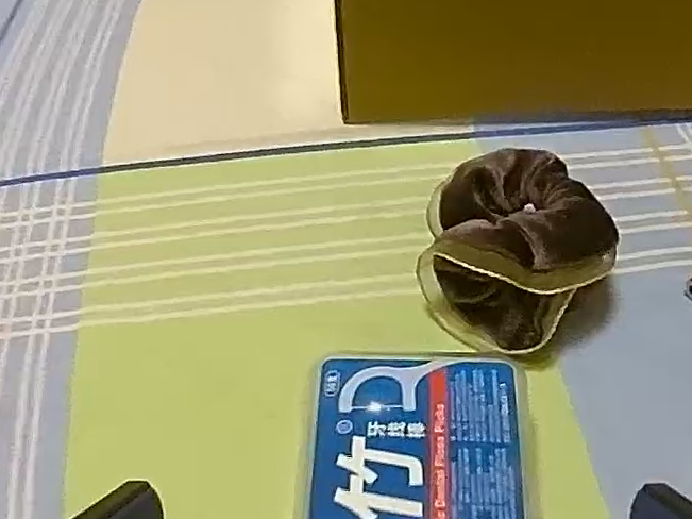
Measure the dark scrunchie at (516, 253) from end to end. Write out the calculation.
Physical size ≈ 6.0 cm
Opposite edges: (444, 327), (569, 175)
Apparent size = sqrt((569 - 444)^2 + (327 - 175)^2) = 197 px
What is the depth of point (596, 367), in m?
0.234
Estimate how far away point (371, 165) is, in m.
0.289
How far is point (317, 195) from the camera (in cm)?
27.9
